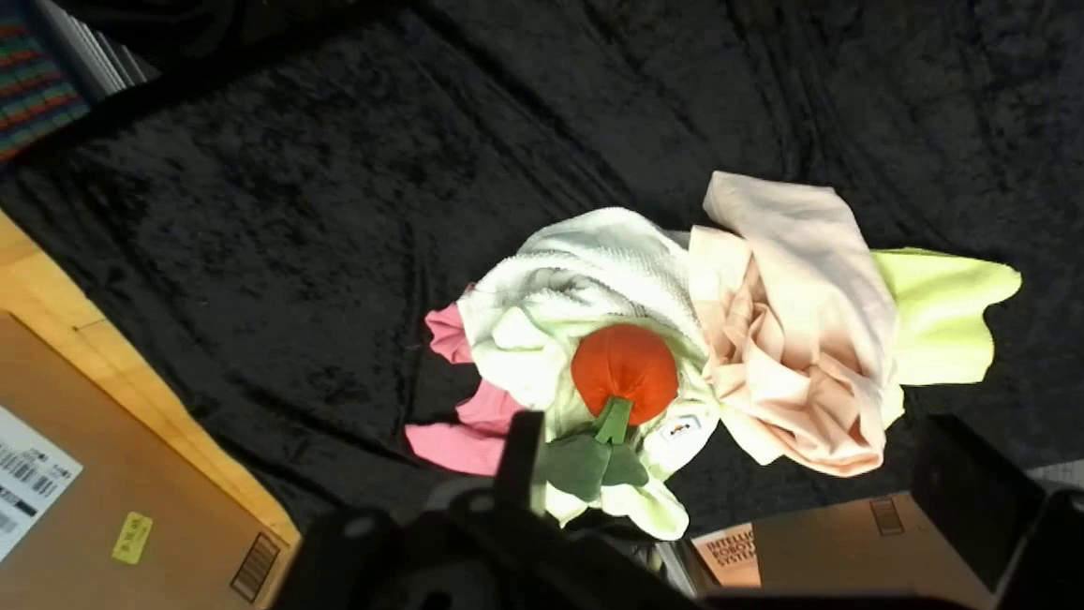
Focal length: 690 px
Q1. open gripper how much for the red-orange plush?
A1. roughly 3.0 in

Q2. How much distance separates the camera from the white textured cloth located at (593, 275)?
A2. roughly 20.5 in

